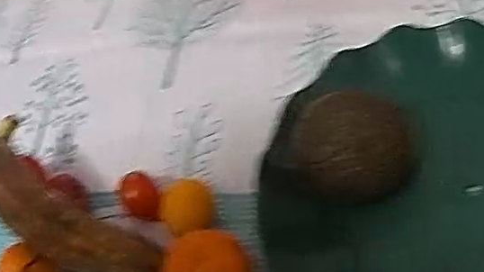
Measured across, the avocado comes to 62mm.
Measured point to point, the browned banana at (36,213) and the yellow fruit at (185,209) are 85mm apart.
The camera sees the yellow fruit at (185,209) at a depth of 300mm.
